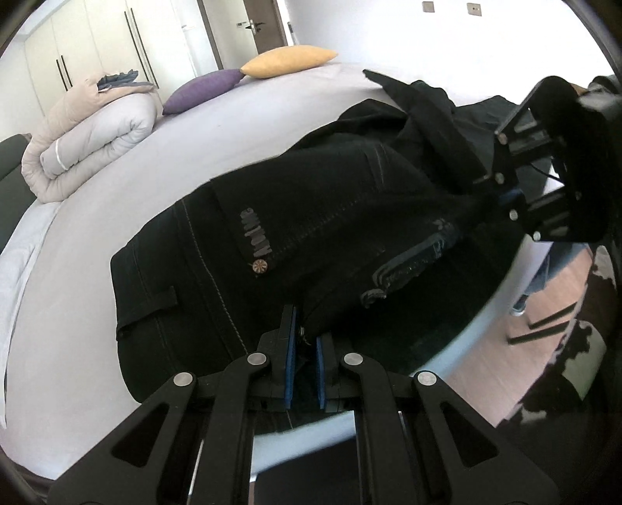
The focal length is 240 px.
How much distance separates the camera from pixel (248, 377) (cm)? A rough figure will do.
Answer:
Roughly 7 cm.
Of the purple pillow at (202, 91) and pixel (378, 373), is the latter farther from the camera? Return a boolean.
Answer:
False
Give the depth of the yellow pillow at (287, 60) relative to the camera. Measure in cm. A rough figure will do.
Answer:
Roughly 84 cm from the viewpoint.
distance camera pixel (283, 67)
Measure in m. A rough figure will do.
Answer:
Pixel (283, 67) sits about 0.86 m away.
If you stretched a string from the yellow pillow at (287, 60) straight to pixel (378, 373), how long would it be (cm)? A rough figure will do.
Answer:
Estimated: 120 cm.
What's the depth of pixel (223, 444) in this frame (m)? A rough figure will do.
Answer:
It's 0.04 m away.
